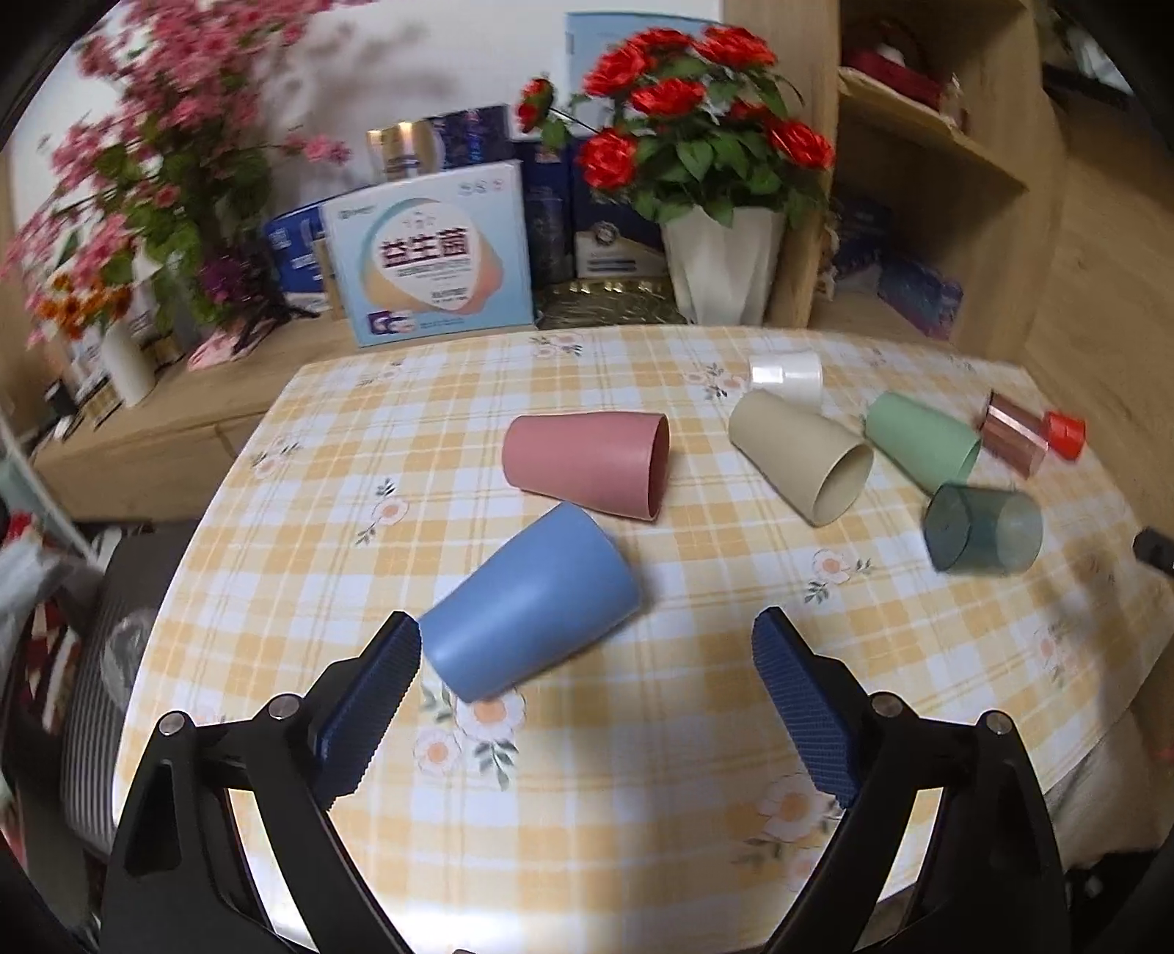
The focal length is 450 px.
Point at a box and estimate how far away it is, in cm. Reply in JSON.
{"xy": [430, 253], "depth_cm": 51.8}
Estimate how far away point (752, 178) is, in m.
0.36
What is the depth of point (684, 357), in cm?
47.9
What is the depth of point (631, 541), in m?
0.30
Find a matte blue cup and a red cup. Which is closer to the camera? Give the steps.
Matte blue cup: at (560, 584), depth ≈ 20.7 cm
Red cup: at (605, 461), depth ≈ 27.4 cm
Comparison: 20.7 < 27.4
Closer to the camera: matte blue cup
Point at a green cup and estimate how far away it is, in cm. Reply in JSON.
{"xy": [935, 448], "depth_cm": 28.8}
